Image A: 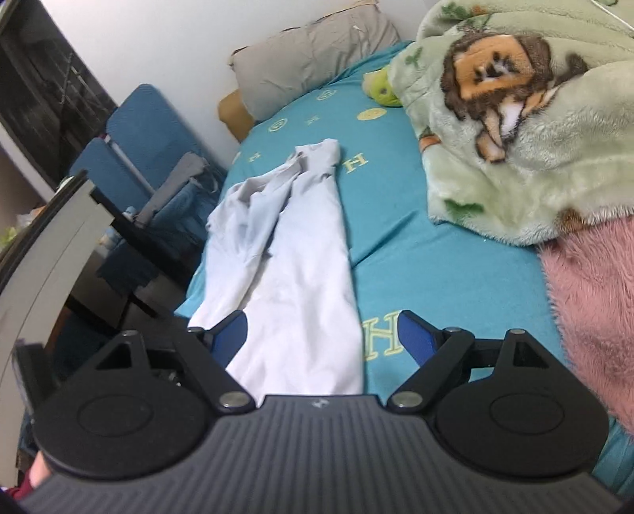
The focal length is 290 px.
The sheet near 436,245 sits 29 centimeters from the camera.
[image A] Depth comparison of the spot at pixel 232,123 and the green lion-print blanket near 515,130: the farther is the spot at pixel 232,123.
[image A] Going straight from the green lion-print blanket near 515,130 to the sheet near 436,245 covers 15 centimeters.
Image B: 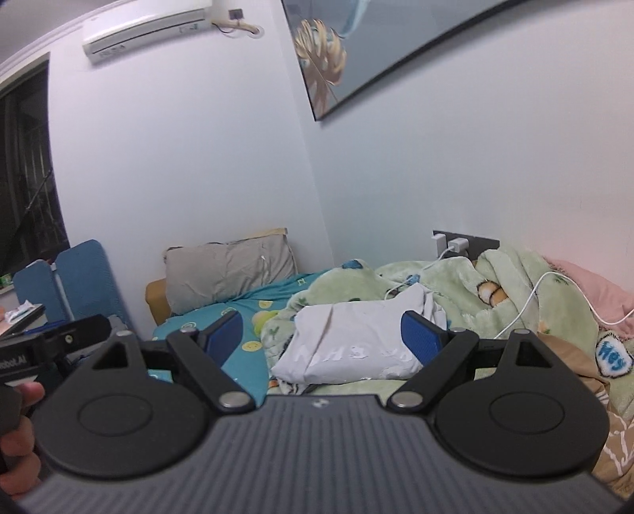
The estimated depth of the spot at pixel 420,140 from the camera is 79 centimeters.
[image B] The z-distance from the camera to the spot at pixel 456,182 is 72 centimeters.
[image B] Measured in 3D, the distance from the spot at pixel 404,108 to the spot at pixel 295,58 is 87 centimeters.
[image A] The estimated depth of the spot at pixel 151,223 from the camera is 103 centimeters.
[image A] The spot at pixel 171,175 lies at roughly 126 centimeters from the camera.
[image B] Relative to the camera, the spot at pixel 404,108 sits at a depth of 80 centimeters.
